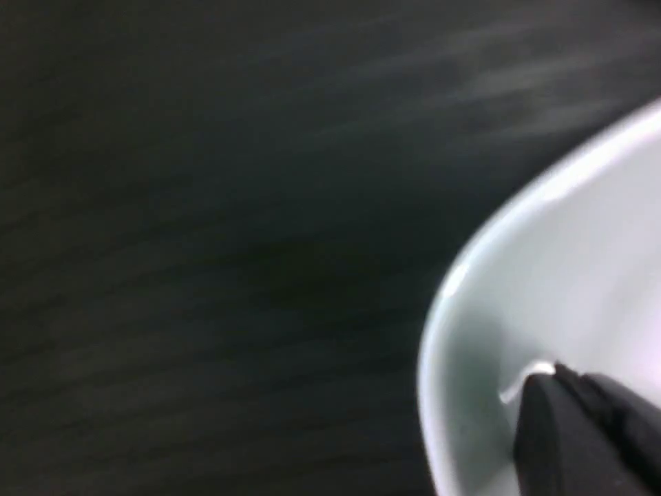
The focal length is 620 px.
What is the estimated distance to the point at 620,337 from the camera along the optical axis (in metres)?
0.13

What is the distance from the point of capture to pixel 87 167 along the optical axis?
0.15m

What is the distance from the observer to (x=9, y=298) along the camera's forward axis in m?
0.16

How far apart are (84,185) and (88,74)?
1.06 inches

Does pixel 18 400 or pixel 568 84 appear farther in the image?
pixel 18 400

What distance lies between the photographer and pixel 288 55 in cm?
14.3

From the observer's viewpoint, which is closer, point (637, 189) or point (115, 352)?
point (637, 189)

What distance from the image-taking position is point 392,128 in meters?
0.14

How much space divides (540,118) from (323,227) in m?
0.05

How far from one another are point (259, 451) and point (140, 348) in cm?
3.9

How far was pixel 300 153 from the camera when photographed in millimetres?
145

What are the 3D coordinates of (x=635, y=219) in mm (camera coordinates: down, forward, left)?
(-6, 129, -63)

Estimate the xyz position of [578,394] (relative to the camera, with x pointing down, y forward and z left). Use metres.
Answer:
(0.024, 0.101, -0.040)

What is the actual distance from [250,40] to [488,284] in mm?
77

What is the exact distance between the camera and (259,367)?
153 millimetres

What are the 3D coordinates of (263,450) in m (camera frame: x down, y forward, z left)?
(0.050, 0.154, 0.017)

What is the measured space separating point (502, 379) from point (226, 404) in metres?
0.07

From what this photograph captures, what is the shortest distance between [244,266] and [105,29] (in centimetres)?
6.5

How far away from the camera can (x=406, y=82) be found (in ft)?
0.45

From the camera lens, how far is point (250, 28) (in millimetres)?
144

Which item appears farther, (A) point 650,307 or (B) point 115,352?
(B) point 115,352
